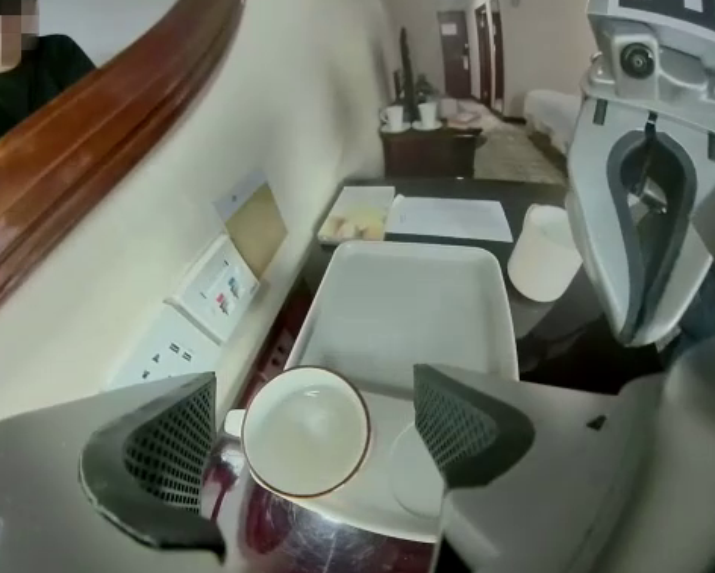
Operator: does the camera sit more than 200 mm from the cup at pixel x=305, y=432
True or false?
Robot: false
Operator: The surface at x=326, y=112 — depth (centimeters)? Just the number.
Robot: 42.2
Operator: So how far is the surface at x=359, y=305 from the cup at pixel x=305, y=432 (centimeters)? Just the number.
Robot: 18.5
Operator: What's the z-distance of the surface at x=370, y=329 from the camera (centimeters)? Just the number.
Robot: 27.0
